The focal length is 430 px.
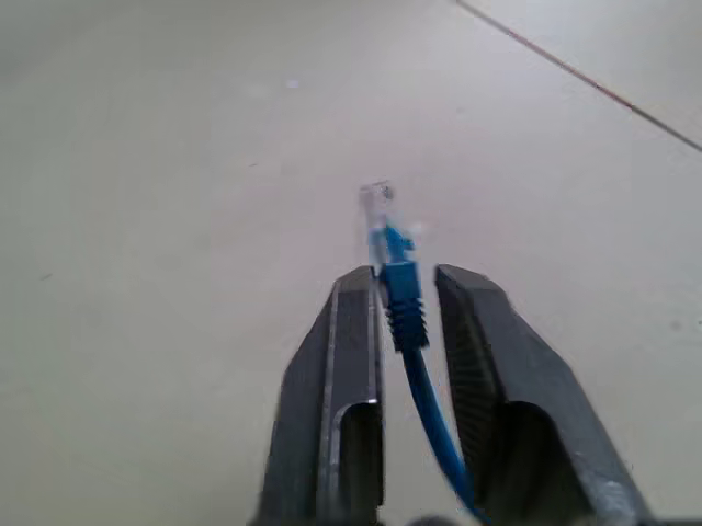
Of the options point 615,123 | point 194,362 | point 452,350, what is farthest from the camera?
point 615,123

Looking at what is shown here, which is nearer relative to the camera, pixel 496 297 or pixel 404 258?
pixel 496 297

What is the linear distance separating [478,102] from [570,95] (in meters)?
0.041

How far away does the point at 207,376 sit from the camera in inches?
5.45

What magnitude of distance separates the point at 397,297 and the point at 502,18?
18.6 centimetres

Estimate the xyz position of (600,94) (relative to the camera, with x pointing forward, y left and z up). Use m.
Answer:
(0.188, -0.112, 0.074)

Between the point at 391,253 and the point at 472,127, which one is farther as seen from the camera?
the point at 472,127

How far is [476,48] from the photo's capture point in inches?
8.00

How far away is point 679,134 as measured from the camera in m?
0.177

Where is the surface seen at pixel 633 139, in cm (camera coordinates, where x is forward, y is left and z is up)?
(17.7, -11.9, 5.1)

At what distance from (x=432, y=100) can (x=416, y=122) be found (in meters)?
0.015

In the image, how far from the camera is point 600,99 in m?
0.187

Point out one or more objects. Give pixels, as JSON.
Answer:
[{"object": "cable", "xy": [405, 301]}]

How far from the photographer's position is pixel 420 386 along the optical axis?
9.3 cm

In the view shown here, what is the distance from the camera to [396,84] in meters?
0.195

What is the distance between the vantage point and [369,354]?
0.068m

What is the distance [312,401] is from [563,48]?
21.2 centimetres

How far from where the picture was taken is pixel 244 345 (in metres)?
0.142
